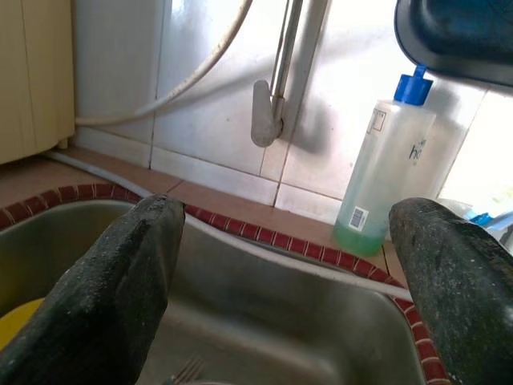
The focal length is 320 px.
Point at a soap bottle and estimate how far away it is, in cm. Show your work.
Location: (399, 124)
Edges: (350, 253), (422, 66)
Size in the image = sqrt((422 - 350)^2 + (253 - 66)^2) = 200 px
Physical size ≈ 21.8 cm
Distance from the camera = focal length * physical size / size in the image = 320 * 21.8 / 200 = 34.9 cm
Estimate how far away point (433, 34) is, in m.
0.319
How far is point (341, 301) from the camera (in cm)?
36.1
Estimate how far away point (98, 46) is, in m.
0.433
